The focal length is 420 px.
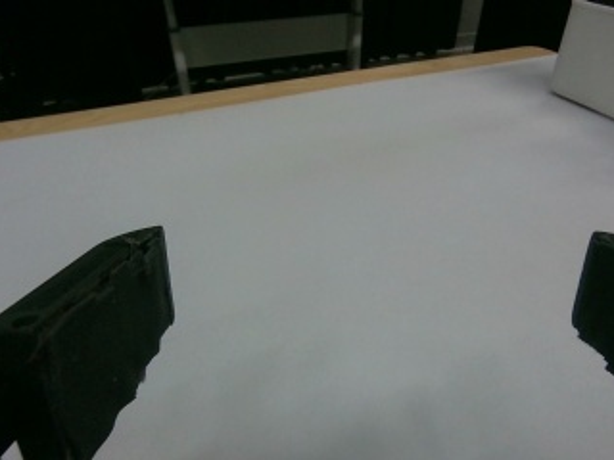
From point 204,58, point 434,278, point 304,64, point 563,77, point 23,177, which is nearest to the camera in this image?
point 434,278

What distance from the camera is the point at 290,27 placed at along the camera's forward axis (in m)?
1.71

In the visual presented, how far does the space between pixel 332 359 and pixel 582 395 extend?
11.2 centimetres

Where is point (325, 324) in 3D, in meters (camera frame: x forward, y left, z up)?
(0.210, -0.009, -0.048)

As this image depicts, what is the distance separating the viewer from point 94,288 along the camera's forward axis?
6.7 centimetres

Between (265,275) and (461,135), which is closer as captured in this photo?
(265,275)

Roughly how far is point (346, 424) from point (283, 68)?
2.04 metres

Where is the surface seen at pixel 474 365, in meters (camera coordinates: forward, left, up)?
(0.189, -0.078, -0.063)

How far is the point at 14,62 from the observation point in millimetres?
1663

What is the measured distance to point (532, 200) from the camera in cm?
29.1

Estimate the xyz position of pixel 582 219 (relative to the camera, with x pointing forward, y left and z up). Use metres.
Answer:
(0.273, -0.189, 0.007)

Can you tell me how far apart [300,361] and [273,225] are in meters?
0.10

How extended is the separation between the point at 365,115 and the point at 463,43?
2.58 meters

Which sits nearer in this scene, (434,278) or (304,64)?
(434,278)

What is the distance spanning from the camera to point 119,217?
281mm

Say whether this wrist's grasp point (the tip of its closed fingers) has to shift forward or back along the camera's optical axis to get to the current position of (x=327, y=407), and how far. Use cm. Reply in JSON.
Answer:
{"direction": "forward", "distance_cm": 6.5}

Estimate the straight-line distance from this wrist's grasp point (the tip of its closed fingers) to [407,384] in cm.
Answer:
10.2

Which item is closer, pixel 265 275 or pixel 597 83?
pixel 265 275

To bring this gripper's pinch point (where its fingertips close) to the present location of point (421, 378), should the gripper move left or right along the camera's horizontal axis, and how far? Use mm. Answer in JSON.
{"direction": "right", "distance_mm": 35}

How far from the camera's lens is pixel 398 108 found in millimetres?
419

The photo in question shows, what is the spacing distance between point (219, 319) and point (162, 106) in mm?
327

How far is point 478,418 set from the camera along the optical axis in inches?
6.67

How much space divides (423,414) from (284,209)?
16.0 centimetres

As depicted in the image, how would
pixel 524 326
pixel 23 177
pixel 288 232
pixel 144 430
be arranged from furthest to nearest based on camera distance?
pixel 23 177 > pixel 288 232 > pixel 524 326 > pixel 144 430

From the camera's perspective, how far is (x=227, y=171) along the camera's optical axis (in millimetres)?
326

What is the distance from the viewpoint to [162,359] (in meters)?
0.20

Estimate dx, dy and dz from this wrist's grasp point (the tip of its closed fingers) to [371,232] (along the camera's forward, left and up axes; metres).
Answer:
(0.155, -0.024, 0.000)
